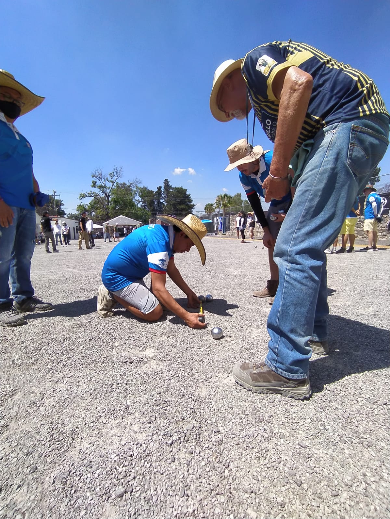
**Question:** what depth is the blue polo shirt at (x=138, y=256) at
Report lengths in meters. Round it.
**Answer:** I'd estimate 1.99m.

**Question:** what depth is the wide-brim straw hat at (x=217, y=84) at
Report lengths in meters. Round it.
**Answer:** I'd estimate 1.50m.

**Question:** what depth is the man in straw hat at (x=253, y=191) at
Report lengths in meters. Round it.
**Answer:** I'd estimate 2.41m.

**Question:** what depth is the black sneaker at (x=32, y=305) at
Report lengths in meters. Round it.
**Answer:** I'd estimate 2.16m.

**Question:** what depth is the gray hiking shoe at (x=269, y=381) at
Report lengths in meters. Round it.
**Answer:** I'd estimate 1.20m.

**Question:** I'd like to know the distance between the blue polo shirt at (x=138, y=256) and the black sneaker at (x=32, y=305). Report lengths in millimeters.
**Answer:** They're about 874mm apart.

